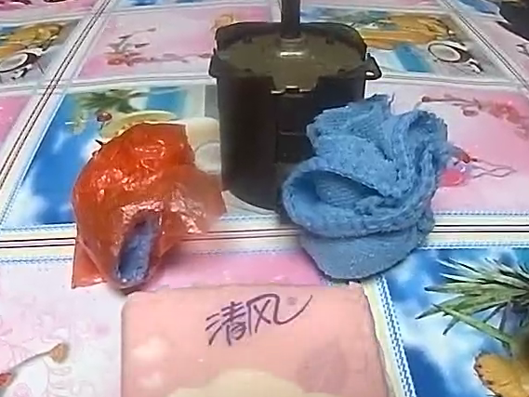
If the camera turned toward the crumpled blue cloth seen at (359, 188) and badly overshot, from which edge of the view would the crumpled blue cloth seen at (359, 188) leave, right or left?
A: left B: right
A

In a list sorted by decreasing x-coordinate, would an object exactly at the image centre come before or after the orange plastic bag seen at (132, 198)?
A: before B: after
A

